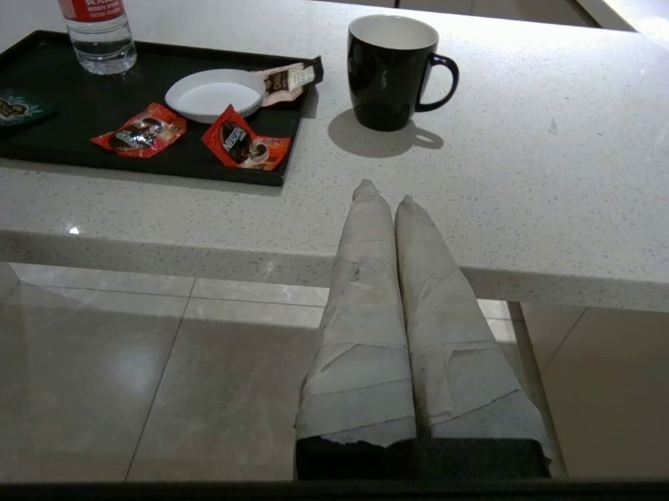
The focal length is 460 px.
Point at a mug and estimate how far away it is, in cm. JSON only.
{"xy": [387, 50], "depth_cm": 39.3}
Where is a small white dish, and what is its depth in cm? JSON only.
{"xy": [213, 89], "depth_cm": 46.3}
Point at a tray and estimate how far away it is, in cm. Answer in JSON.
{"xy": [93, 100], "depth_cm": 43.8}
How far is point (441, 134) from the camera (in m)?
0.463
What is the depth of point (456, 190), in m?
0.409
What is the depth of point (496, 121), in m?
0.490
